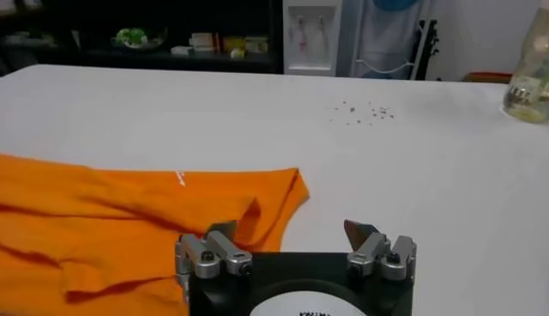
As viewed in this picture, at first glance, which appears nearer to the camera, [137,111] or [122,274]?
[122,274]

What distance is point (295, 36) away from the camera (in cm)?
150.0

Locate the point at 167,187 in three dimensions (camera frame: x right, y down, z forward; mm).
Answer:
(-140, 34, 360)

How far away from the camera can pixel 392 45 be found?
5.713ft

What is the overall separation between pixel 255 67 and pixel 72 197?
1.680 meters

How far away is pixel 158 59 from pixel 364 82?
1.622m

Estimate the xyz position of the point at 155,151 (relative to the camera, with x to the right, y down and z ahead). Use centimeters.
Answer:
(-18.6, -1.4, 43.3)

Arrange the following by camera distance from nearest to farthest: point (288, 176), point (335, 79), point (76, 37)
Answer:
point (288, 176)
point (335, 79)
point (76, 37)

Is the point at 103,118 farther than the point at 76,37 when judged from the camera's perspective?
No

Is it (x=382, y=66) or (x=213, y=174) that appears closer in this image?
(x=213, y=174)

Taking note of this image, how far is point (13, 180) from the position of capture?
0.378 metres

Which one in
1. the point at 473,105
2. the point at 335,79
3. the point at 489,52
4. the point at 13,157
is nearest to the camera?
the point at 13,157

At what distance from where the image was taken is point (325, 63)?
1565 millimetres

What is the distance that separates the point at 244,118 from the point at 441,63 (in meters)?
1.719

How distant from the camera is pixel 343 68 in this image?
187.5cm

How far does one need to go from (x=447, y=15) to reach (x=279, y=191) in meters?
1.792

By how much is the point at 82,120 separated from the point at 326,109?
448 millimetres

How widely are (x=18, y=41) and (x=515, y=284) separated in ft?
9.969

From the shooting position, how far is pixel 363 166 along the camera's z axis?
0.391m

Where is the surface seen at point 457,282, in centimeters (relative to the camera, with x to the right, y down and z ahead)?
(16.4, 11.1, 25.7)

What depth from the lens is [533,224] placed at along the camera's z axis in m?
0.305

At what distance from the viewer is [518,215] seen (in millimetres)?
315

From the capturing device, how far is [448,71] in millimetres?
1761
